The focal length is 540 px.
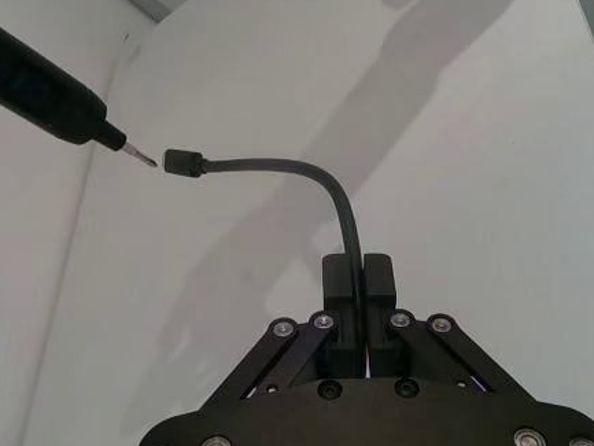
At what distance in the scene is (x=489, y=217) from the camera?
0.975ft

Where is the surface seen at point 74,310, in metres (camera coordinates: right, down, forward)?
(-0.226, 0.090, 0.571)

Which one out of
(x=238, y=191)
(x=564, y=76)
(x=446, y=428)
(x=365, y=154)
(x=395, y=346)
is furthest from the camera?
(x=238, y=191)

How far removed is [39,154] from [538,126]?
1.909 feet

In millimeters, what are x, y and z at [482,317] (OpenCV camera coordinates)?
(96, 49, 273)

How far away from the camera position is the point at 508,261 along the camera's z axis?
27.8cm

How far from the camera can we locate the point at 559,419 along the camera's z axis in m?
0.111

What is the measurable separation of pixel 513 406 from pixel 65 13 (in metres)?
0.888

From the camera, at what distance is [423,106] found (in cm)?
37.1

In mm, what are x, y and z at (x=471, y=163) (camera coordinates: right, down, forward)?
(106, -36, 322)

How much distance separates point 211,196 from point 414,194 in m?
0.218

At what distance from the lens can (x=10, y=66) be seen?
23.5 cm

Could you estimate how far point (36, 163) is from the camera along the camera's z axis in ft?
2.172

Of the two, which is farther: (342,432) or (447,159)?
(447,159)

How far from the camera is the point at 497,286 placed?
276 millimetres

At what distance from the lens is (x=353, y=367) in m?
0.155

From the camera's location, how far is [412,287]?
0.310 metres

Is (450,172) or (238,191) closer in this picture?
(450,172)

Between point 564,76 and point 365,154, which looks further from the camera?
point 365,154

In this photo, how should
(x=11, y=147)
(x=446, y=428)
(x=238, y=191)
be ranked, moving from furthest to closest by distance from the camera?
(x=11, y=147)
(x=238, y=191)
(x=446, y=428)

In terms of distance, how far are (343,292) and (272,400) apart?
52 mm

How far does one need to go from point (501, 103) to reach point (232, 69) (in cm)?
34.0

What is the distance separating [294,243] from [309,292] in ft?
0.154
